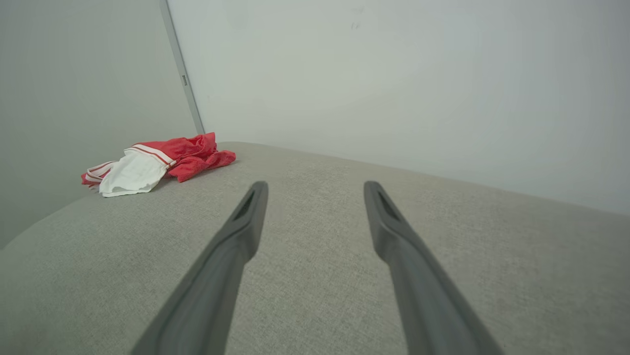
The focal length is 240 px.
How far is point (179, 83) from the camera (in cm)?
91.5
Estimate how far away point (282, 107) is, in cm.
74.7
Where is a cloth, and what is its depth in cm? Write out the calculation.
Location: (180, 157)
Endpoints: (85, 184), (216, 146)
Span in pixels = √((216 − 85)² + (184 − 146)²) = 136 px
Real span ≈ 27.0 cm
Depth = focal length × real span ÷ span in pixels = 240 × 27.0 ÷ 136 = 47.6 cm
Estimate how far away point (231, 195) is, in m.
0.38
